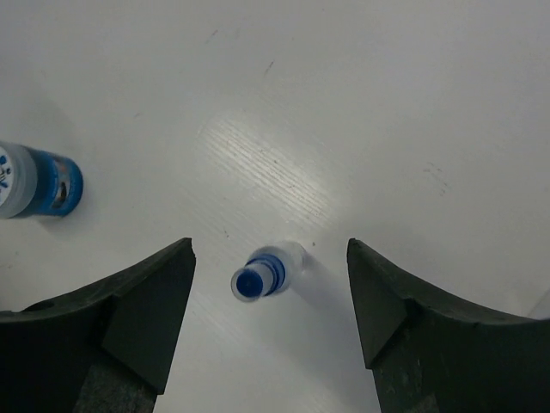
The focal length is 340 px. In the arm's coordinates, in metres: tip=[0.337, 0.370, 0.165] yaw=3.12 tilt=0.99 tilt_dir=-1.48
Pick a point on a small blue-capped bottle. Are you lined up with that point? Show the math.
Small blue-capped bottle: at (270, 270)
Going straight down, the gripper lands at: (306, 245)
Gap right in the image ~ -0.006 m
Gap up in the image ~ -0.012 m
Image right, in the arm's axes = (cos(yaw), sin(yaw)) = (cos(3.12), sin(3.12)) = (-1.000, 0.022)
Image up, in the arm's axes = (-sin(yaw), cos(yaw)) = (-0.022, -1.000)
Move = gap right * image right + gap up * image up = -0.006 * (-1.000, 0.022) + (-0.012) * (-0.022, -1.000) = (0.006, 0.012) m
New position = tip + move = (0.337, 0.370) + (0.006, 0.012) = (0.343, 0.382) m
Length of the move = sqrt(0.006**2 + 0.012**2) = 0.013 m
Lined up (within 0.02 m)? 0.013 < 0.02, so yes
